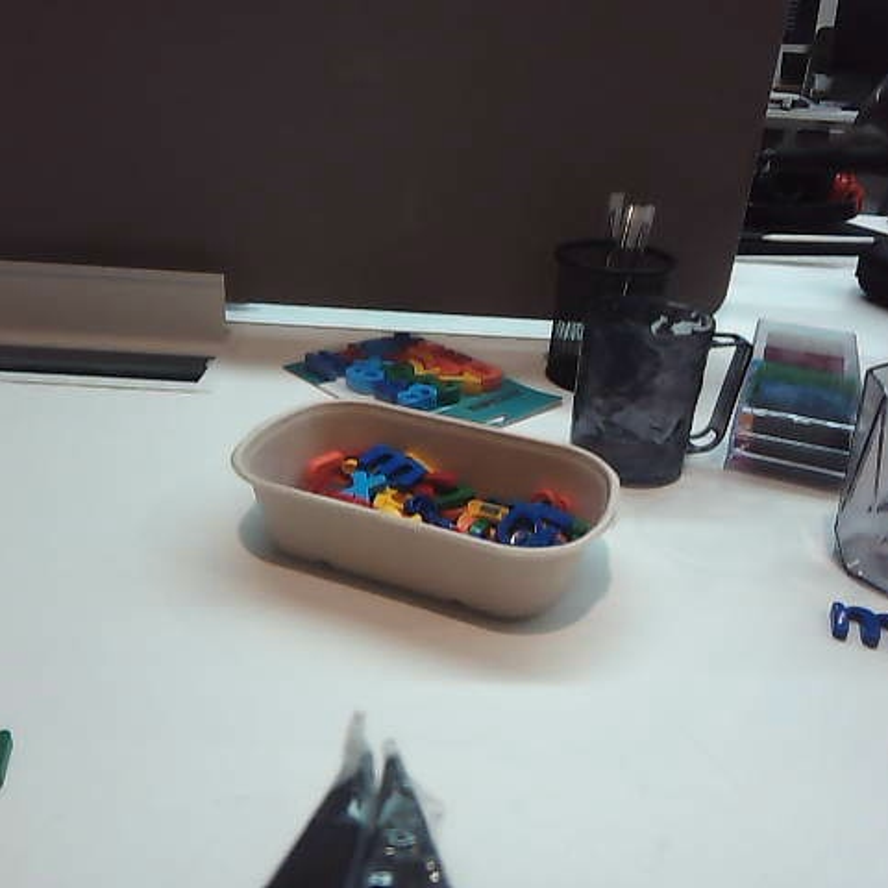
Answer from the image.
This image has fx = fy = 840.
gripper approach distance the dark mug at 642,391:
14.6 inches
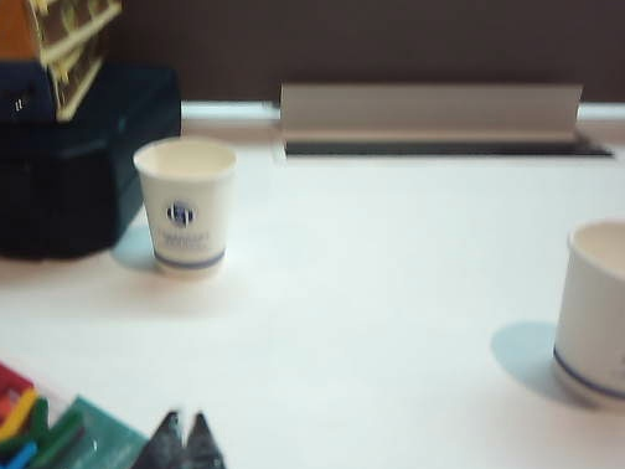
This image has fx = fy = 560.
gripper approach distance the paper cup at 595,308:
6.5 inches
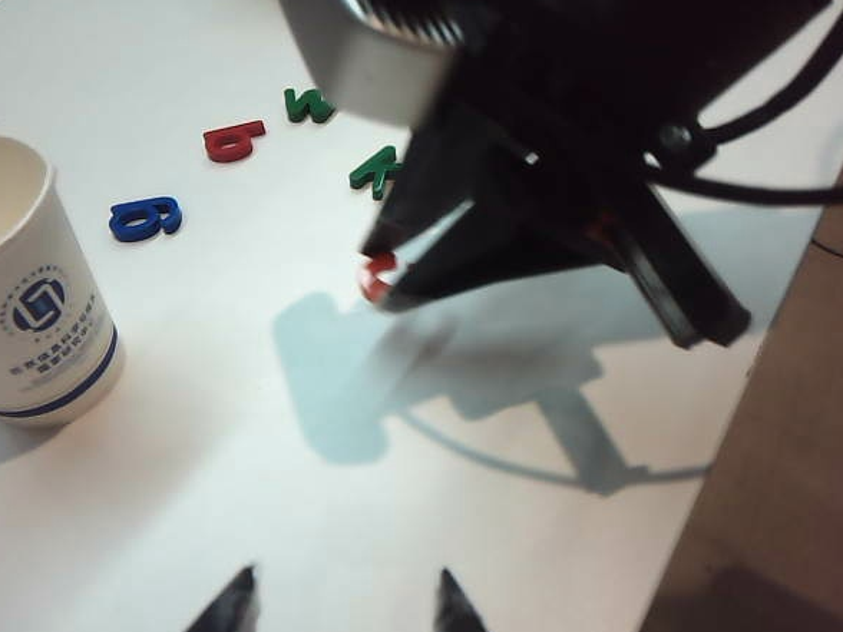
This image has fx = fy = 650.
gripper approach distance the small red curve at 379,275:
6.3 inches
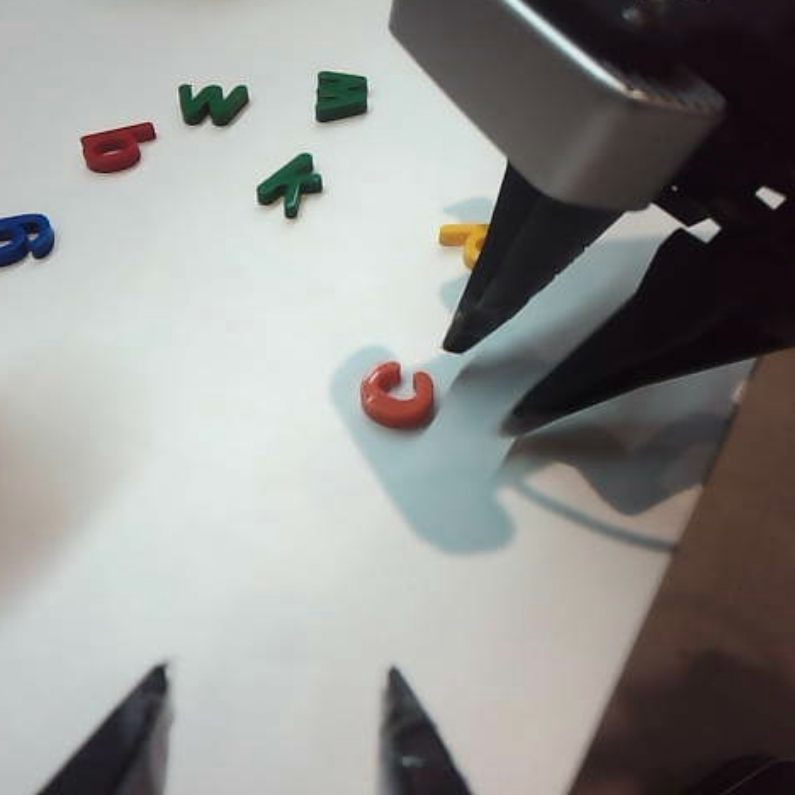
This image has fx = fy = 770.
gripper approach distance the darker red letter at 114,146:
11.0 inches
